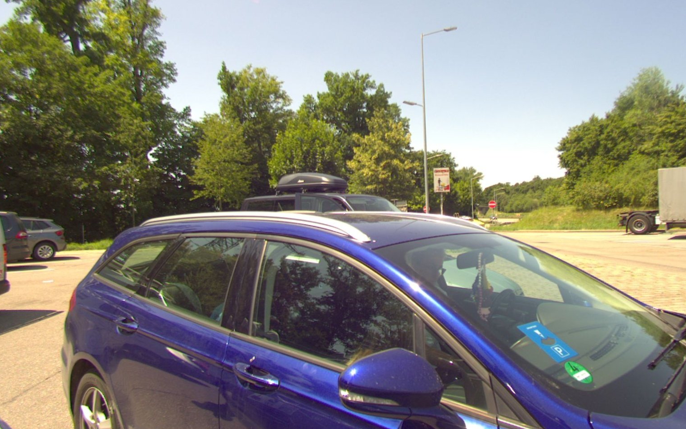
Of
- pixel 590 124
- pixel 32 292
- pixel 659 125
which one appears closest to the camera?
pixel 32 292

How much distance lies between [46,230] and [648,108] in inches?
1891

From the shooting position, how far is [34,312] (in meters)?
7.29

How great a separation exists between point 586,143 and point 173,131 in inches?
1614

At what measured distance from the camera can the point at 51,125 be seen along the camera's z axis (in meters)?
28.0

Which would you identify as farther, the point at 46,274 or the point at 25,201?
the point at 25,201

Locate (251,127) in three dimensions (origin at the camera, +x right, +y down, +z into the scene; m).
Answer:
(-8.93, -8.28, 44.10)

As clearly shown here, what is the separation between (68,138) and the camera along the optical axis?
25.6 metres

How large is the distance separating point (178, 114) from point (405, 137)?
92.1 ft

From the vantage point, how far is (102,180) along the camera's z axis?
25606mm

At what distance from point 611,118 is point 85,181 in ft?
164

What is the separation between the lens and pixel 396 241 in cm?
250

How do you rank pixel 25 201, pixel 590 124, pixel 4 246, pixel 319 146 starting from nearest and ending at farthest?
pixel 4 246
pixel 25 201
pixel 319 146
pixel 590 124

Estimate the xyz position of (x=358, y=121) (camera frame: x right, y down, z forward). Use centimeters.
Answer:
(262, -1460, 7249)

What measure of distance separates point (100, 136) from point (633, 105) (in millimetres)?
50178

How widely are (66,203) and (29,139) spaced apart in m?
4.04

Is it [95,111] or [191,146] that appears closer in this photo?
[95,111]

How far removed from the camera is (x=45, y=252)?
16.3m

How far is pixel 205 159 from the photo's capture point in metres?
33.1

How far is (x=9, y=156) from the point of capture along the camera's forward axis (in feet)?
80.0

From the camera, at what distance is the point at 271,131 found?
52.2 metres

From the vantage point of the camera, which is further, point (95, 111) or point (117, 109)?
point (117, 109)

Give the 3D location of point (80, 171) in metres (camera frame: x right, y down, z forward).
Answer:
(-14.66, -2.34, 25.61)
